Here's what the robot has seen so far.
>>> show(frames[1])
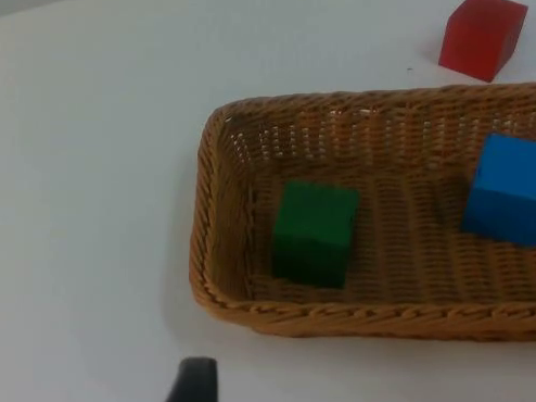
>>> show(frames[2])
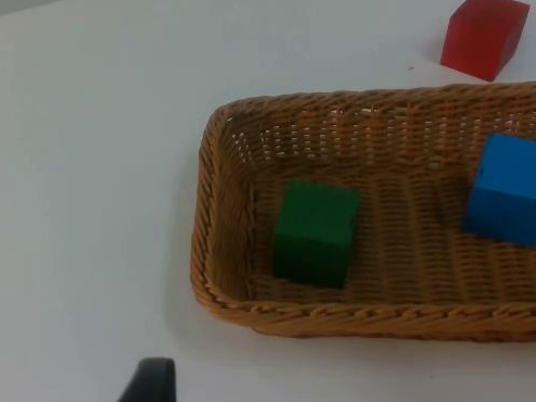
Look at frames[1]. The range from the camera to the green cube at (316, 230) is 42.0 cm.
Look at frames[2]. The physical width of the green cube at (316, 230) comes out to 5.0 cm.
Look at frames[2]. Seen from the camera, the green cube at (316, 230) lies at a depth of 41.9 cm.
